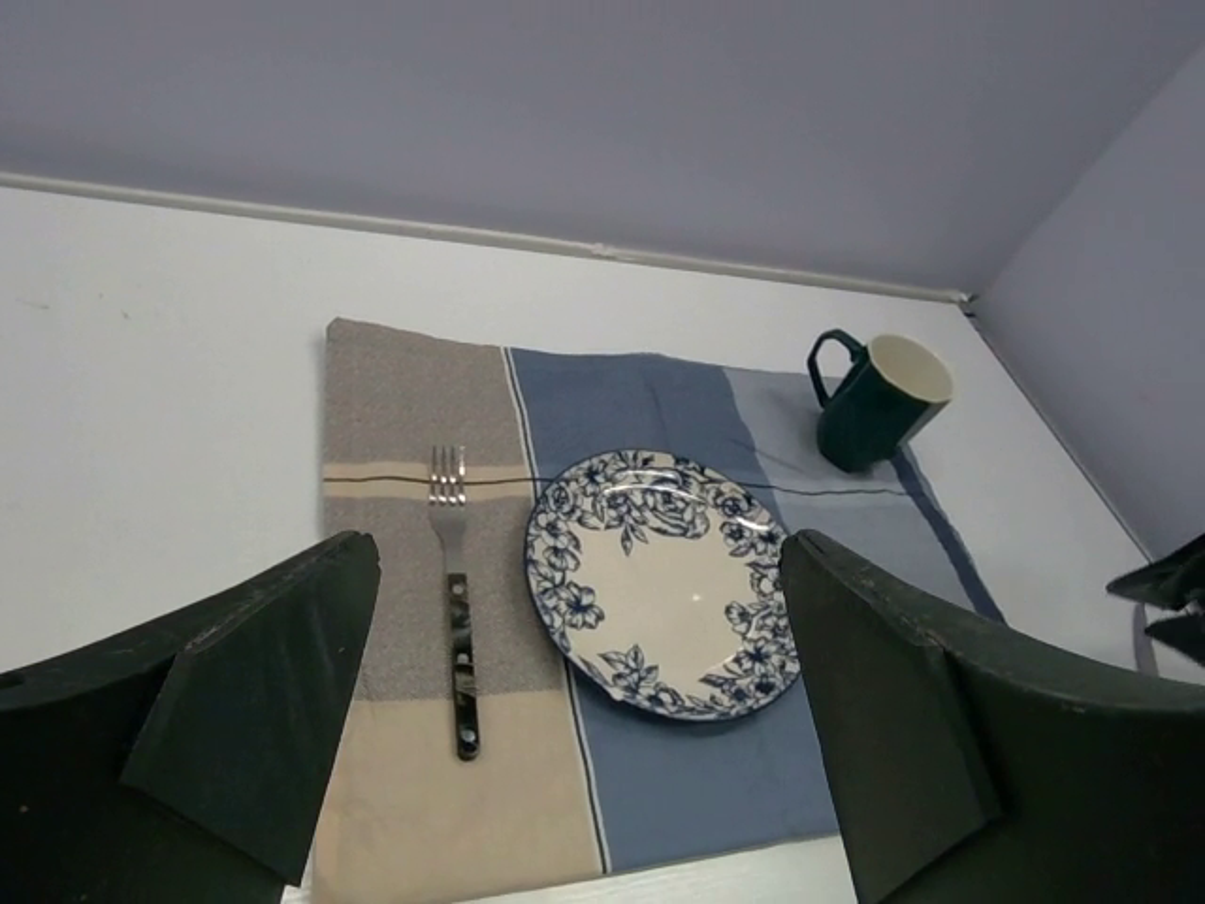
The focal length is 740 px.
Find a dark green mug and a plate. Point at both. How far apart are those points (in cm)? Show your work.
Dark green mug: pixel (897, 385), depth ≈ 59.2 cm
Plate: pixel (650, 547), depth ≈ 54.1 cm
Difference in the image plane ≈ 23.7 cm
Depth difference = 59.2 - 54.1 = 5.1 cm
Distance = sqrt(difference in the image plane^2 + depth difference^2) = sqrt(23.7^2 + 5.1^2) = 24.2 cm
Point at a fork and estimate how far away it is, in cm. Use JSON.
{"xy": [445, 494], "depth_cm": 51.6}
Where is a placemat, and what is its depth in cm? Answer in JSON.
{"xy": [584, 786], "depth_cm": 42.2}
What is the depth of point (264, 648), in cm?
10.3
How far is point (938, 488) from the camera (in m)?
0.700
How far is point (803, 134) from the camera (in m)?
0.749
